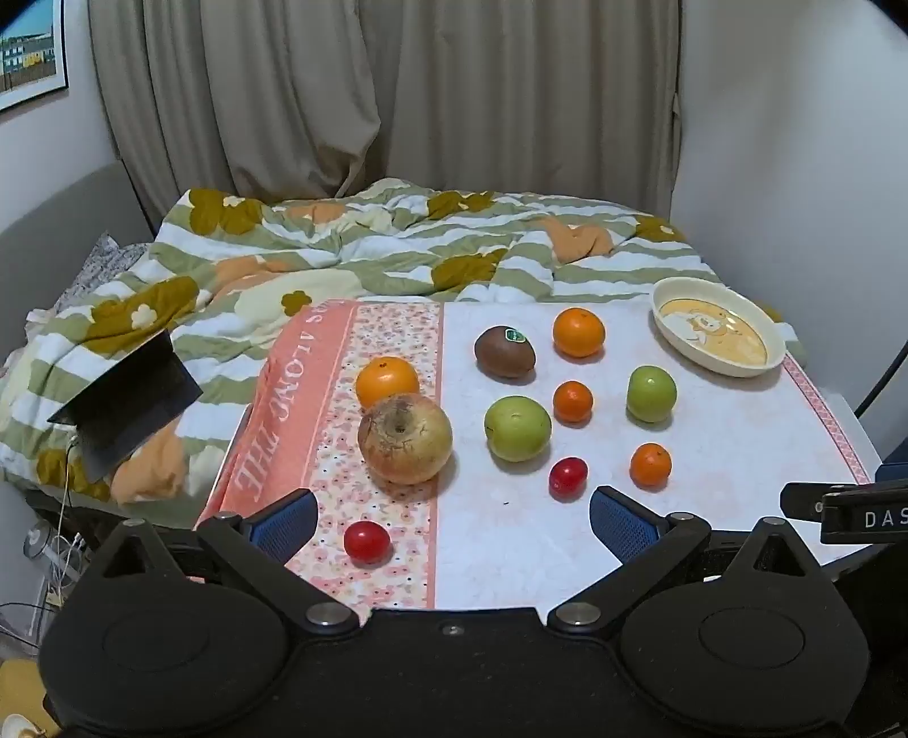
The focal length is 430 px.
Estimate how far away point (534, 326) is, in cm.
49.5
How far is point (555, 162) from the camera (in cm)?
142.2
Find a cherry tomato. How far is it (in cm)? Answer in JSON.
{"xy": [568, 475], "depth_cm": 31.8}
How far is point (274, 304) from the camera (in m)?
0.83
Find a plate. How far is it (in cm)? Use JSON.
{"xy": [704, 318], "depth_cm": 50.5}
